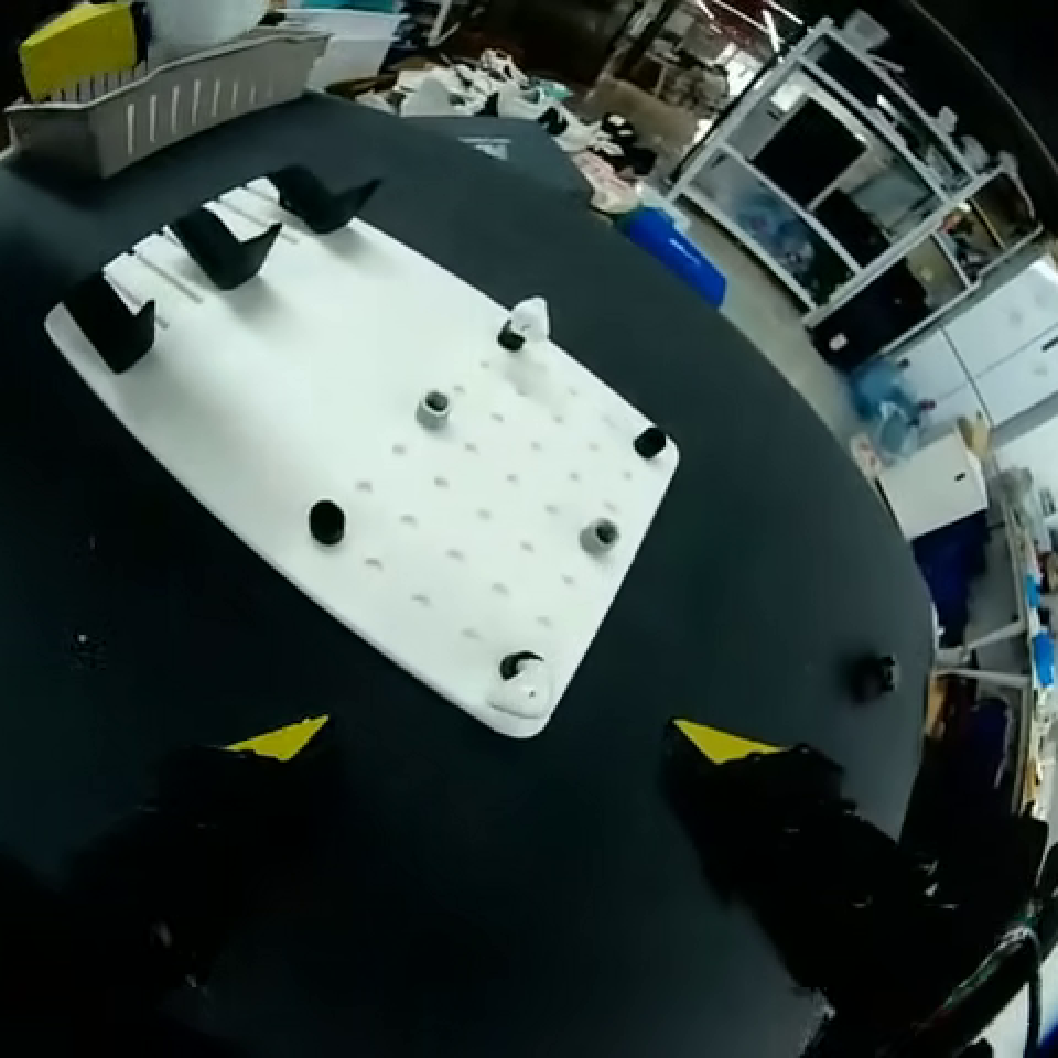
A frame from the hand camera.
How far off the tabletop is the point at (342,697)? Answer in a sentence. It's 0.00 m up.
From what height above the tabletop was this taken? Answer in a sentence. It's 0.16 m up.
